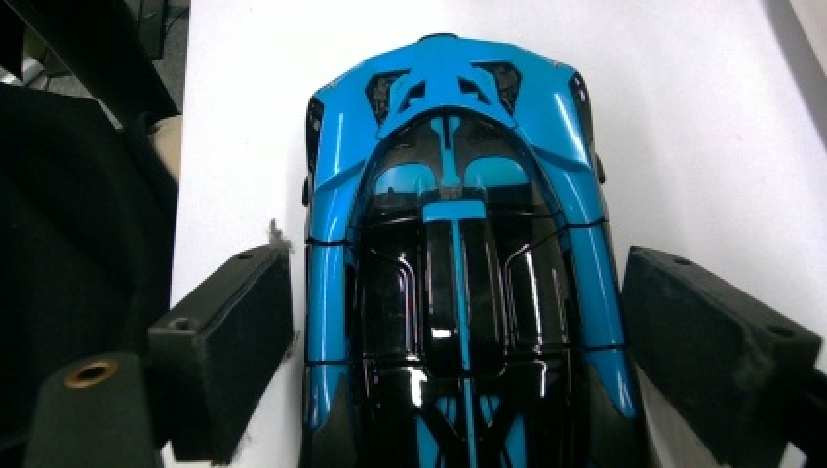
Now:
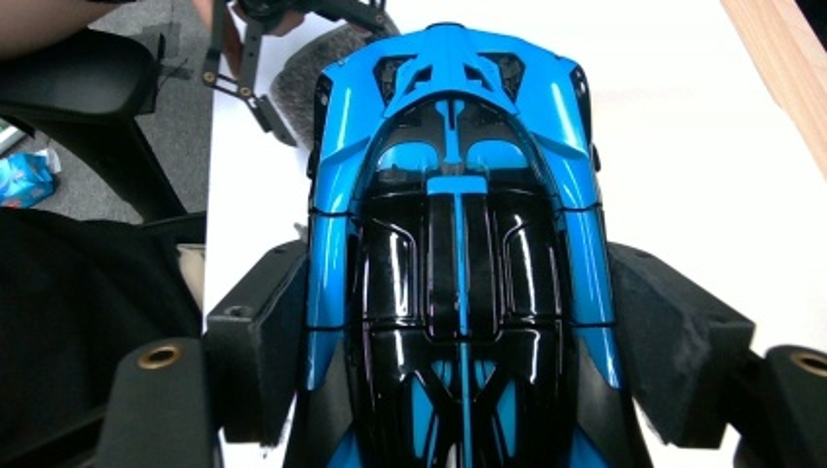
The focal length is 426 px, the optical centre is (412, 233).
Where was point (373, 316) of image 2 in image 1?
moved
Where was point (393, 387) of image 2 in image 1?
moved
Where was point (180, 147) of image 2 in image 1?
hidden
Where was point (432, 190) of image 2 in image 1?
moved
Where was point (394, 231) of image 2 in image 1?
moved
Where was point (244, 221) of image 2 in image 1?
out of view
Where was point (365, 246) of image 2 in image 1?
moved
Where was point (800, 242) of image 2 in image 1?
out of view
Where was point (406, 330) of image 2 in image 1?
moved
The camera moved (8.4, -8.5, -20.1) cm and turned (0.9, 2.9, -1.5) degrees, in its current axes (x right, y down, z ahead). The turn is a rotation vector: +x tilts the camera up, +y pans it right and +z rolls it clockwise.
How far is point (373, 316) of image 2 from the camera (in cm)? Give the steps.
In image 1: it moved, so can't triangulate
Depth ≈ 7.2 cm
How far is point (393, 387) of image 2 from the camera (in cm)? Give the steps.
In image 1: it moved, so can't triangulate
Depth ≈ 6.8 cm
